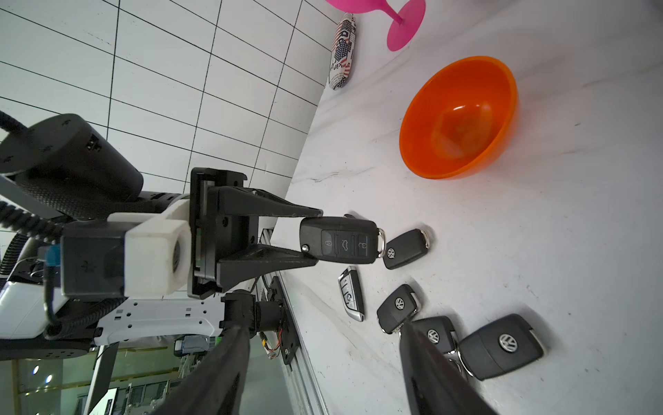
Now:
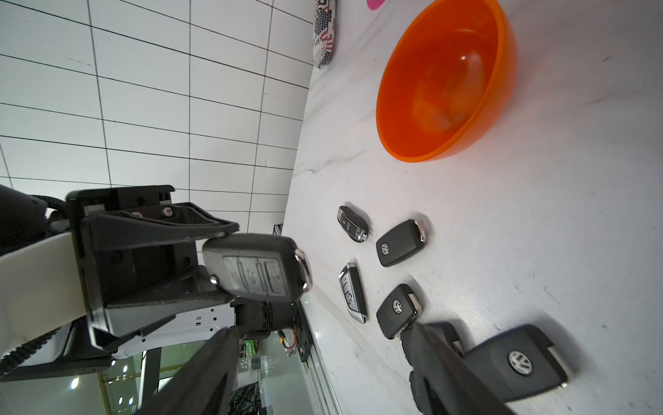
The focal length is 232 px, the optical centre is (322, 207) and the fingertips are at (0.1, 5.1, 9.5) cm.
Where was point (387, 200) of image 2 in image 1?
[393, 212]
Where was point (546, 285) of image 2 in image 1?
[528, 284]
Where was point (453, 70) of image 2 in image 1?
[467, 113]
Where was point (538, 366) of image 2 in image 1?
[522, 344]
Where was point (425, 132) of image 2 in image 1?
[439, 157]
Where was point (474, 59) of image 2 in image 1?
[485, 108]
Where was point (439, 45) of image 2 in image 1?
[458, 91]
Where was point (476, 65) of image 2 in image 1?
[487, 112]
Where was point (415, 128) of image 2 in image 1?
[431, 153]
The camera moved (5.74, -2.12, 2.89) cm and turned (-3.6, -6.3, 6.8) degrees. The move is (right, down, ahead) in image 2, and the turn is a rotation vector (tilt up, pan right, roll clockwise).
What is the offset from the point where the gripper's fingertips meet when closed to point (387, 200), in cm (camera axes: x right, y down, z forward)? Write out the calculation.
In image 1: (393, 212)
Lens distortion: small
Corrected for the turn = (393, 212) rotated by (3.6, 6.3, -6.8) degrees = (421, 187)
Shift in x = 421 − 387 = 34 px
Pixels from centre = 421 − 322 = 99 px
Depth = (focal length × move right − pixels from centre × move ahead) ÷ shift = (232 × 5.74 − 99 × 2.89) ÷ 34 = (1331.68 − 286.11) ÷ 34 = 1045.57 ÷ 34 = 30.8 cm
Right of the camera = (x − centre x) × depth ÷ focal length = (387 − 322) × 30.8 ÷ 232 = 8.6 cm
Down from the camera = (y − centre y) × depth ÷ focal length = (200 − 207) × 30.8 ÷ 232 = -0.9 cm
From the fingertips = (right, down, depth) − fingertips = (8.6, -0.9, 30.8) − (0.1, 5.1, 9.5) = (8.5, -6.0, 21.3) cm
If I closed now, would that point be between the fingertips? no
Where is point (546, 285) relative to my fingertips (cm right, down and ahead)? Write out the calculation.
In image 1: (528, 284)
Lens distortion: small
Corrected for the turn = (528, 284) rotated by (3.6, 6.3, -6.8) degrees = (583, 247)
Shift in y = 247 − 285 = -38 px
Pixels from centre = 247 − 207 = 40 px
Depth = (focal length × move down − pixels from centre × move ahead) ÷ shift = (232 × (-2.12) − 40 × 2.89) ÷ (-38) = (-491.84 − 115.6) ÷ (-38) = -607.44 ÷ (-38) = 16.0 cm
Right of the camera ≈ 15.5 cm
Down from the camera ≈ 5.0 cm
From the fingertips = (right, down, depth) − fingertips = (15.5, 5.0, 16.0) − (0.1, 5.1, 9.5) = (15.4, -0.1, 6.5) cm
If I closed now, would that point be between the fingertips? no
